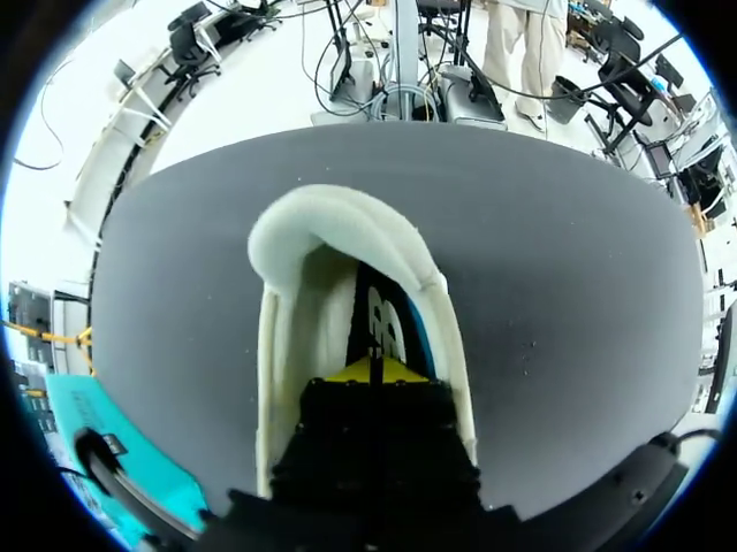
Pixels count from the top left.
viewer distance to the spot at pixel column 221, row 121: 53.3 inches
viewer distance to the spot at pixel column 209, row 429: 6.1 inches
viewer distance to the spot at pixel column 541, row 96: 31.8 inches
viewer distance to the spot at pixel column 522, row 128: 40.6 inches
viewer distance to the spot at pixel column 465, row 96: 28.7 inches
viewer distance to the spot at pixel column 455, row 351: 2.9 inches
